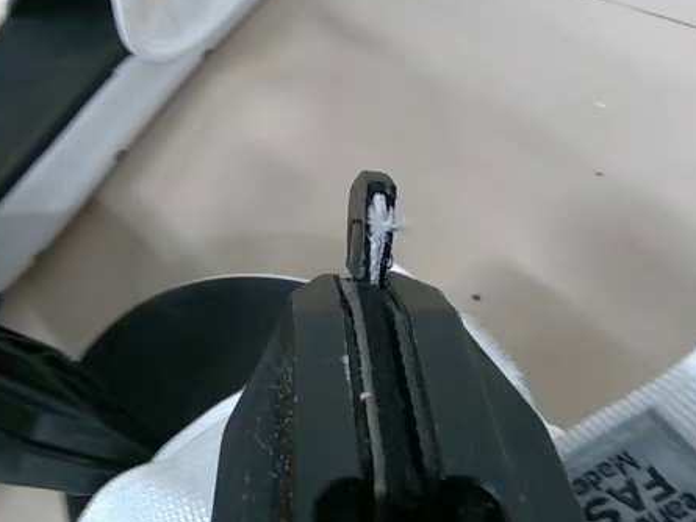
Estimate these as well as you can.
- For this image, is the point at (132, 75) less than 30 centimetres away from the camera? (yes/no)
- yes
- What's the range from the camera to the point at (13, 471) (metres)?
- 0.141 metres
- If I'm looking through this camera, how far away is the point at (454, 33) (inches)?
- 7.4 inches
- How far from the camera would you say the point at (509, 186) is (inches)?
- 6.4 inches
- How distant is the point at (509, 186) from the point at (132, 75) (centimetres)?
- 13.5 centimetres
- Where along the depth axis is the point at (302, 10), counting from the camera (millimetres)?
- 211 millimetres
